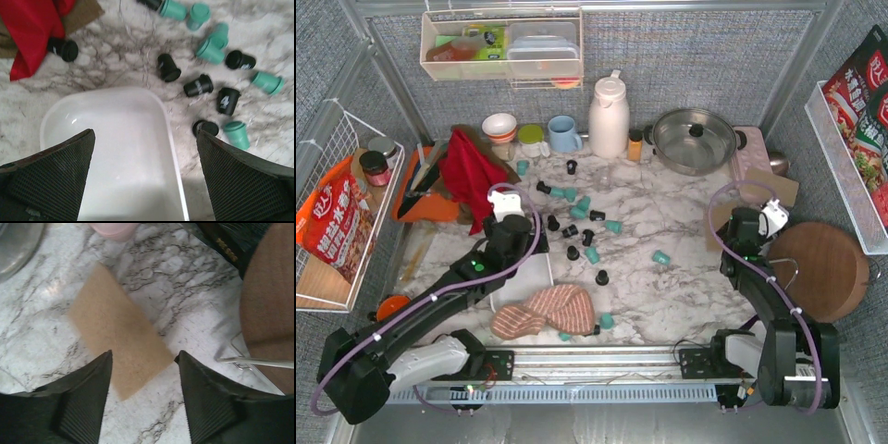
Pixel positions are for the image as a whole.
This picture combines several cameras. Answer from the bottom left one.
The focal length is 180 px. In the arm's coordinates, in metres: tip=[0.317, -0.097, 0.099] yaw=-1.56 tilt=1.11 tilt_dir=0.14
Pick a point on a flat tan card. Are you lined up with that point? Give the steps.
Flat tan card: at (119, 338)
Where the gripper would land if lowered vertically: (159, 362)
Gap right in the image ≈ -0.054 m
Gap up in the image ≈ 0.034 m
Image right, in the arm's axes = (cos(yaw), sin(yaw)) = (cos(-1.56), sin(-1.56)) = (0.011, -1.000)
Image up, in the arm's axes = (-sin(yaw), cos(yaw)) = (1.000, 0.011)
Move = gap right × image right + gap up × image up = -0.054 × (0.011, -1.000) + 0.034 × (1.000, 0.011) = (0.033, 0.054) m
Goal = tip + move = (0.317, -0.097) + (0.033, 0.054) = (0.350, -0.043) m
Length of the move = √(0.033² + 0.054²) = 0.063 m
Lined up (within 0.02 m)? 0.063 ≥ 0.02, so no
